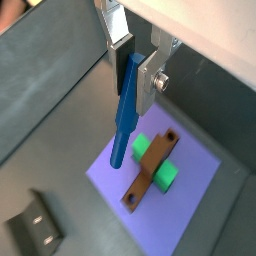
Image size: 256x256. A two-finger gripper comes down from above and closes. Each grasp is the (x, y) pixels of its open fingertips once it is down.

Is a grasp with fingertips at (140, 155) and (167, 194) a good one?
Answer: Yes

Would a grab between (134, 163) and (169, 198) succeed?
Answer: Yes

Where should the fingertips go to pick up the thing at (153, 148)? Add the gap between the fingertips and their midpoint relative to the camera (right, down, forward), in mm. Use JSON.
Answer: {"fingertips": [[134, 162], [155, 184]], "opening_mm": 54, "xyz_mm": [41, 71, 325]}

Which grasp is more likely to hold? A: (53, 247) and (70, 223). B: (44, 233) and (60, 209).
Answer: B

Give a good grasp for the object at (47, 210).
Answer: [[42, 222], [54, 204]]

